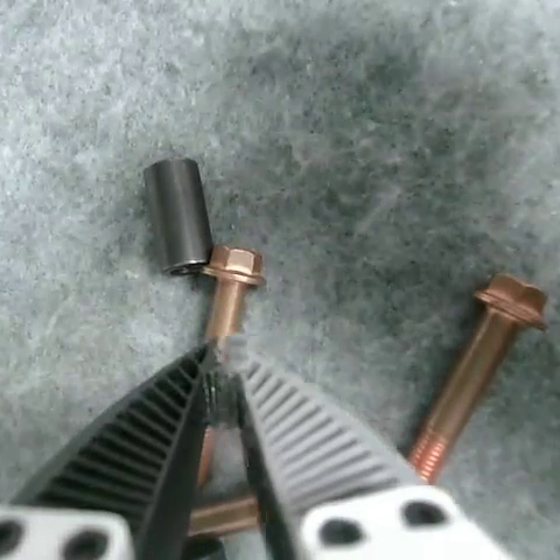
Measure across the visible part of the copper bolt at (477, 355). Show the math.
Real size ≈ 4.8 cm
Opposite edges: (419, 436), (528, 285)
Apparent size = √((528 - 419)² + (436 - 285)²) = 186 px
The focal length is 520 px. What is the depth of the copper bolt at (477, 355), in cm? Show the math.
Depth = focal length × real size / apparent size = 520 × 4.8 / 186 = 13.4 cm
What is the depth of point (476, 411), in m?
0.142
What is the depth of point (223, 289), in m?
0.155
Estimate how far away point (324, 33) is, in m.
0.163
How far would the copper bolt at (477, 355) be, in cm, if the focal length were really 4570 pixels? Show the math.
Depth = focal length × real size / apparent size = 4570 × 4.8 / 186 = 117.9 cm
